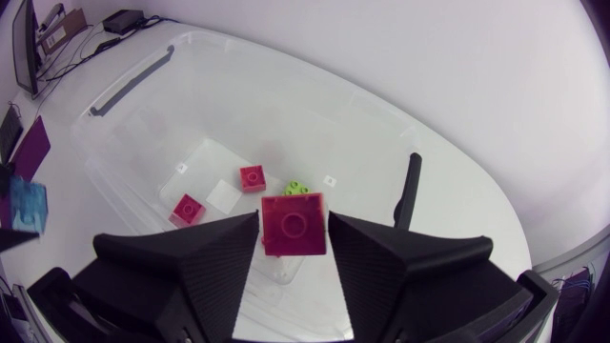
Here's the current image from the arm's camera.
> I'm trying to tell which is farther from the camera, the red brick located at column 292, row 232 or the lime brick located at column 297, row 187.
The lime brick
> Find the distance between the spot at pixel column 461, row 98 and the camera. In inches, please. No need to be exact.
~14 inches
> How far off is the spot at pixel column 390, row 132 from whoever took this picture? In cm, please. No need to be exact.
~18 centimeters
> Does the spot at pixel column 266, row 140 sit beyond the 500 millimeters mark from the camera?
No
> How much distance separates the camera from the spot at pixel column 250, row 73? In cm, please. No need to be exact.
~21 centimeters
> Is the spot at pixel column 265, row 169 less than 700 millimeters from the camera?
Yes
